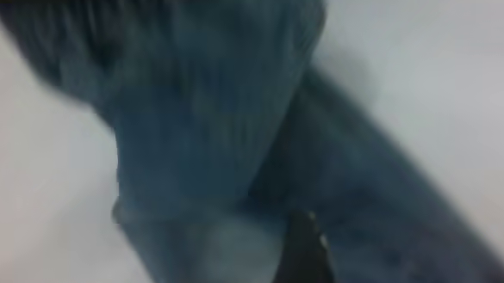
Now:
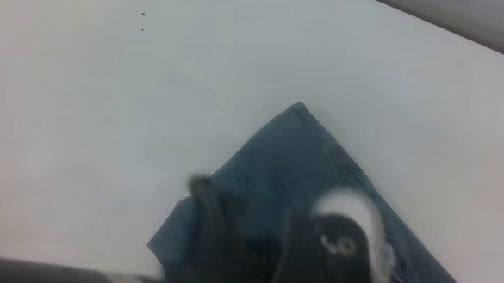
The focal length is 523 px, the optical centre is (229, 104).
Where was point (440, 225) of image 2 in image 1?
[503, 184]
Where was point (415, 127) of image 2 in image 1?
[466, 52]
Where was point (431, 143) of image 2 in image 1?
[488, 72]
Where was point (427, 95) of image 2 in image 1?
[481, 6]
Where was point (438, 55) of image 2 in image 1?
out of view
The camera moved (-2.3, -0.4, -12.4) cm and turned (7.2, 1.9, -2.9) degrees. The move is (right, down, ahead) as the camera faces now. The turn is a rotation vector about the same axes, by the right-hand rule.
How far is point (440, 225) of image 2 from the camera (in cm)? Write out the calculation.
In image 1: (503, 184)
Lens distortion: small
With the camera's turn undone = (503, 184) rotated by (-7.2, -1.9, 2.9) degrees = (483, 265)
Disparity in x = 483 - 440 = 43 px
Pixels from centre = 483 - 229 = 254 px
Depth = (focal length * move right - pixels from centre * move ahead) / disparity = (523 * (-2.3) - 254 * (-12.4)) / 43 = (-1202.9 - (-3149.6)) / 43 = 1946.7 / 43 = 45.3 cm
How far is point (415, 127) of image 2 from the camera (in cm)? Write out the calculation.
In image 1: (466, 52)
Lens distortion: small
With the camera's turn undone = (466, 52) rotated by (-7.2, -1.9, 2.9) degrees = (445, 130)
Disparity in x = 445 - 415 = 30 px
Pixels from centre = 445 - 229 = 216 px
Depth = (focal length * move right - pixels from centre * move ahead) / disparity = (523 * (-2.3) - 216 * (-12.4)) / 30 = (-1202.9 - (-2678.4)) / 30 = 1475.5 / 30 = 49.2 cm
